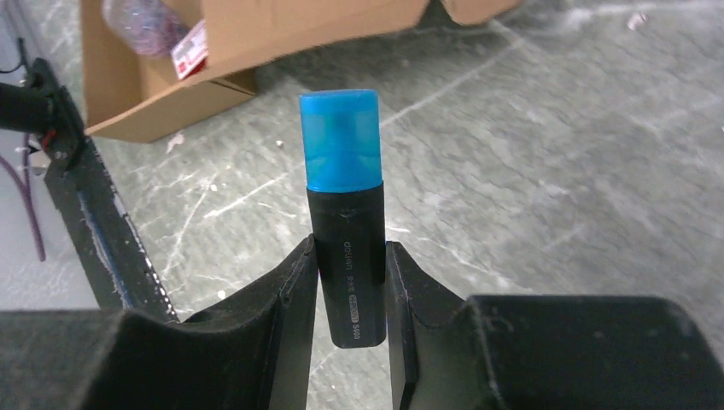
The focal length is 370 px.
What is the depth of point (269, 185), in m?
0.336
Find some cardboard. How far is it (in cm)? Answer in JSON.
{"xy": [144, 104], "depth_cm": 32.7}
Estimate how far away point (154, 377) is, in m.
0.037
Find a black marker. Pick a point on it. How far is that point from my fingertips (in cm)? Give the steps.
Where the fingertips would meet: at (354, 249), depth ≈ 14.9 cm
Black marker: at (340, 113), depth ≈ 11.7 cm
Ahead = object depth − fingertip depth = 11.7 − 14.9 = -3.2 cm
Right of the fingertips ≈ -0.3 cm
Down from the fingertips ≈ -4.7 cm
Total distance = √(ahead² + right² + down²) = √((-3.2)² + (-0.3)² + (-4.7)²) = 5.7 cm
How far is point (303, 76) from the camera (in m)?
0.321
